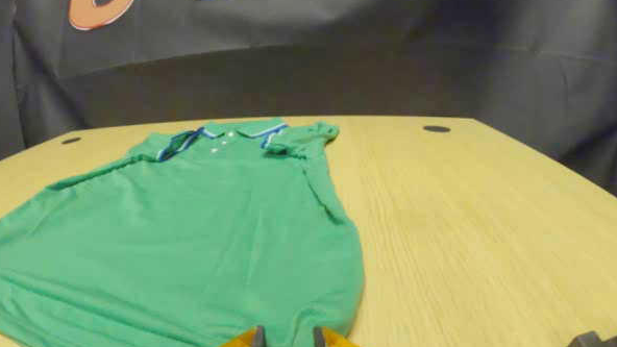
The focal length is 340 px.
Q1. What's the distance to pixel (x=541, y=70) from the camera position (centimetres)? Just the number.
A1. 60.9

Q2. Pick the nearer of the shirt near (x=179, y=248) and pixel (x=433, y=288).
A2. pixel (x=433, y=288)

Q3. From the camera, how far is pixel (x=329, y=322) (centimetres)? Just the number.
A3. 17.0

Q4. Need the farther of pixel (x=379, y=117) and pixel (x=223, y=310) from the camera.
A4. pixel (x=379, y=117)

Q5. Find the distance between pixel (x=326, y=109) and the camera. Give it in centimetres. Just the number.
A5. 76.9

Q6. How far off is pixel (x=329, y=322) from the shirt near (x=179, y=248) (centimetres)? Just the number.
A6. 14.9

